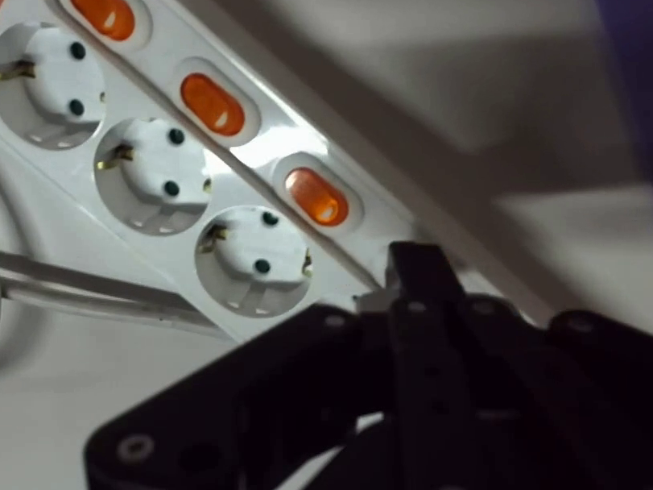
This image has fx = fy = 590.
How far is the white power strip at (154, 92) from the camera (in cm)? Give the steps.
Actual span ≈ 7.7 cm
Endpoints: (68, 196), (220, 13)
Apparent span = √((220 - 68)² + (196 - 13)²) = 238 px
Depth = focal length · actual span / apparent span = 590 · 7.7 / 238 = 19.1 cm
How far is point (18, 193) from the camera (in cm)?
24.5
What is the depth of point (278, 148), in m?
0.180
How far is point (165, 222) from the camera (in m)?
0.200
